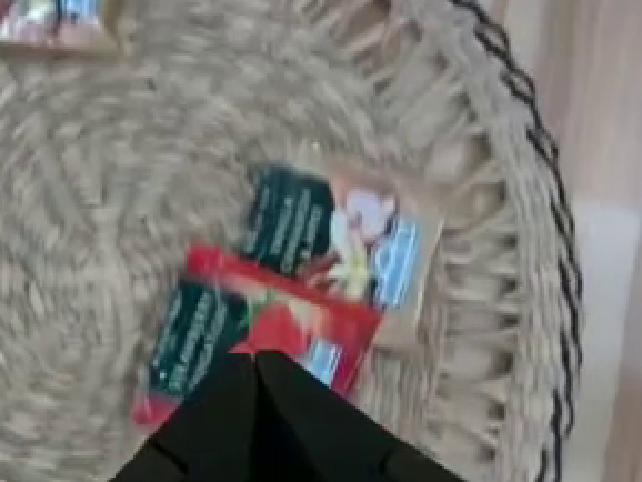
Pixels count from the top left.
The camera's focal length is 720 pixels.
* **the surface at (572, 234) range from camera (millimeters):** 308
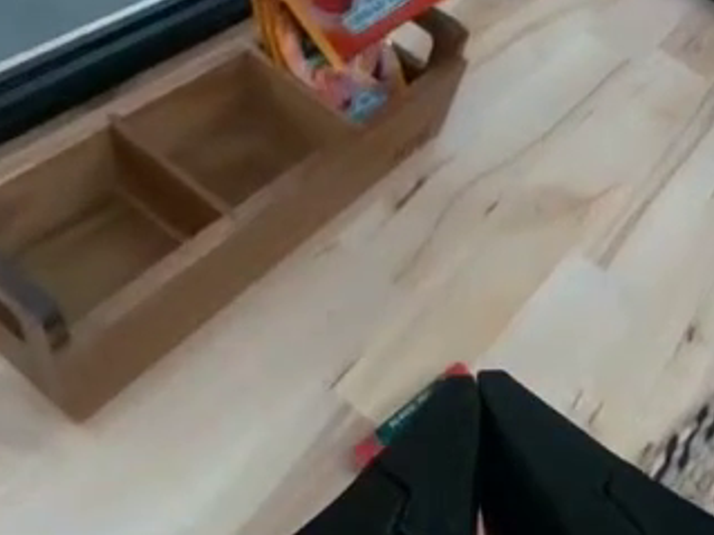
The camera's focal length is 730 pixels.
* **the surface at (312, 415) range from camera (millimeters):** 290
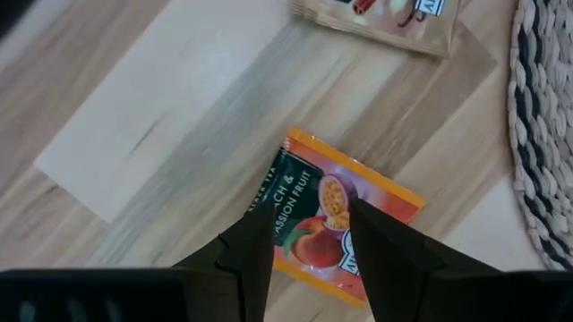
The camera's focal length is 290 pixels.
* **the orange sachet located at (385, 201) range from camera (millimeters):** 144
